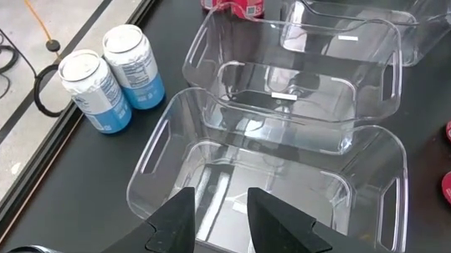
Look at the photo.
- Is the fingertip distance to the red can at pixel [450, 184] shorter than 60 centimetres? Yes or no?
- yes
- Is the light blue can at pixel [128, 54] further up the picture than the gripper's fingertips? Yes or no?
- yes
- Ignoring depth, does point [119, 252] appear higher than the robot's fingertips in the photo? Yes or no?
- no
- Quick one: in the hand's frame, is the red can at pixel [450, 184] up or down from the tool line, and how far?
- down by 9.4 centimetres
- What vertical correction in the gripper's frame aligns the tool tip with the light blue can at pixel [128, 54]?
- up by 5.6 centimetres
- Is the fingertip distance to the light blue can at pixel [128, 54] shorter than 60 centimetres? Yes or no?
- yes
